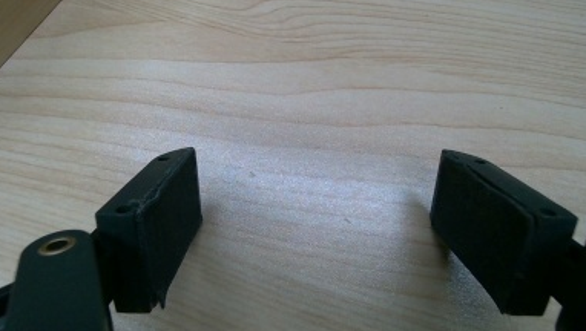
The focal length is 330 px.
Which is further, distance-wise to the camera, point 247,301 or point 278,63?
point 278,63

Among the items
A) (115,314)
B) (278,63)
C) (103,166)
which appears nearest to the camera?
(115,314)

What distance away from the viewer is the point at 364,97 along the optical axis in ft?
0.41

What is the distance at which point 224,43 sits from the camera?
0.452ft

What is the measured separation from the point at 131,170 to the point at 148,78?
0.04 m

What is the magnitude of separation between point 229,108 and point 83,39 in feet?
0.24

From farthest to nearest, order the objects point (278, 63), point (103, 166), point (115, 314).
point (278, 63)
point (103, 166)
point (115, 314)

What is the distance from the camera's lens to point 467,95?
128 mm

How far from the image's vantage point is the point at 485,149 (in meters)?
0.12

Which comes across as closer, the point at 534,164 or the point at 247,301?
the point at 247,301

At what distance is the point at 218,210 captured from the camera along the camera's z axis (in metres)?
0.10

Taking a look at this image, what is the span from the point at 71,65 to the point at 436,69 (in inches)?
5.77

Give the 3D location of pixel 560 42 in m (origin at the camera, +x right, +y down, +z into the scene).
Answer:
(0.114, -0.053, 0.142)

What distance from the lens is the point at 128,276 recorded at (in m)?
0.06

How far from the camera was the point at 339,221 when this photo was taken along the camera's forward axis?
10.5 cm

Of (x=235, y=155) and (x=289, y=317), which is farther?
(x=235, y=155)

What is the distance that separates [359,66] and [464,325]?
9.5cm

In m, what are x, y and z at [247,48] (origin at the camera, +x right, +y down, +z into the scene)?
(-0.019, -0.049, 0.137)

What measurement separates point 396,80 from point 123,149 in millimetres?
104

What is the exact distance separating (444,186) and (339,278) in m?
0.04

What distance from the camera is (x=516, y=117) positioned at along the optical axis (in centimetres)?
12.4

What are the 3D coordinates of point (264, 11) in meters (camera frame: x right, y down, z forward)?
(-0.013, -0.069, 0.147)

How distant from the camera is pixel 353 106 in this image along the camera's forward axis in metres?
0.12
